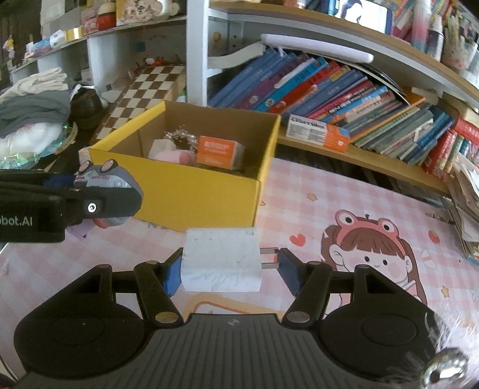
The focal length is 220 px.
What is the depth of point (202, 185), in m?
0.244
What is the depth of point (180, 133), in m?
0.438
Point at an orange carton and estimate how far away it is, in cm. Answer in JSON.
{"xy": [220, 151], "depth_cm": 30.2}
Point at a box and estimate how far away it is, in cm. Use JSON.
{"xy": [197, 191], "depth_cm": 25.1}
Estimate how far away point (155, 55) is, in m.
0.684
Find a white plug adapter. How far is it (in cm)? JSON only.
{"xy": [221, 263], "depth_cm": 12.1}
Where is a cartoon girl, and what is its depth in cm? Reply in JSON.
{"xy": [374, 248], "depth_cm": 31.0}
